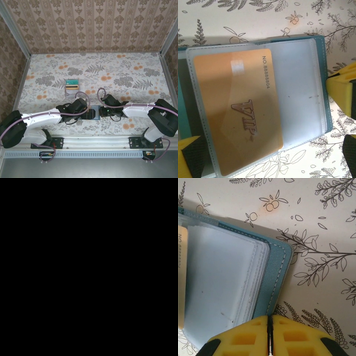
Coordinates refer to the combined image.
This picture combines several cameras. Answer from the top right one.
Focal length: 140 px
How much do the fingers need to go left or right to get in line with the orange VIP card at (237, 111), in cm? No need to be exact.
3 centimetres left
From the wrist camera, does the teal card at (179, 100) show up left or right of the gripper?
Left
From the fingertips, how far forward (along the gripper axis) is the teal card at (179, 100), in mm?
Approximately 12 millimetres
